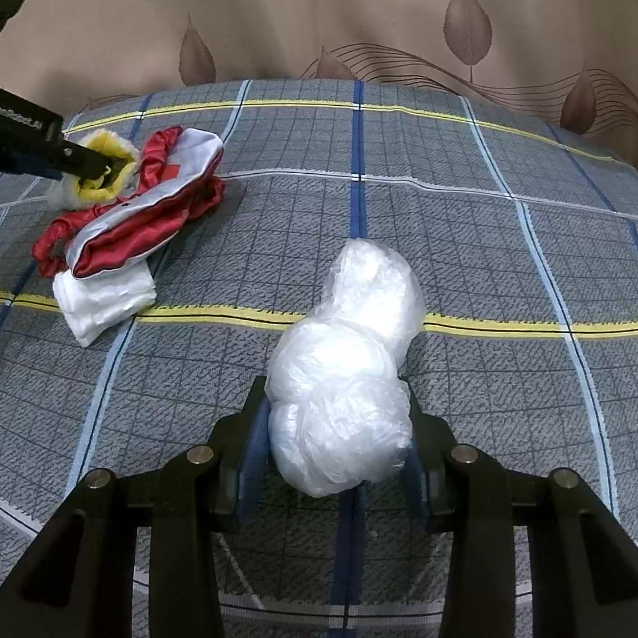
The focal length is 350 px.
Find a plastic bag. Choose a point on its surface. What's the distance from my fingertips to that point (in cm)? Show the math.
Where the fingertips would meet: pixel (333, 394), depth ~ 12.9 cm
Plastic bag: pixel (339, 425), depth ~ 8.4 cm
Forward = object depth - fingertip depth = 8.4 - 12.9 = -4.5 cm
Right of the fingertips ~ 0.1 cm
Down from the fingertips ~ -0.5 cm
Total distance = sqrt(forward**2 + right**2 + down**2) = sqrt((-4.5)**2 + 0.1**2 + (-0.5)**2) = 4.5 cm
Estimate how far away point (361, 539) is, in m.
0.090
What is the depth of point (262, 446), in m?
0.087
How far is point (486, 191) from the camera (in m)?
0.207
